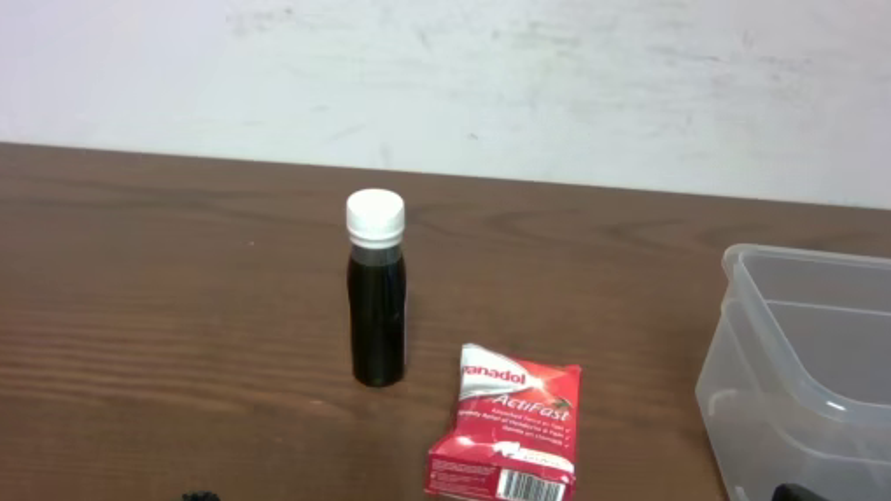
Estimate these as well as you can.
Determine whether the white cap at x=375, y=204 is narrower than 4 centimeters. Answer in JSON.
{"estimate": true}
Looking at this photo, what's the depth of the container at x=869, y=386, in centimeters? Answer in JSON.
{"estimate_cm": 37.2}
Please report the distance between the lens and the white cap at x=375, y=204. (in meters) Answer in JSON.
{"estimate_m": 0.291}
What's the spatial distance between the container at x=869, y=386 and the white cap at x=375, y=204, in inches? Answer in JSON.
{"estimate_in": 13.3}
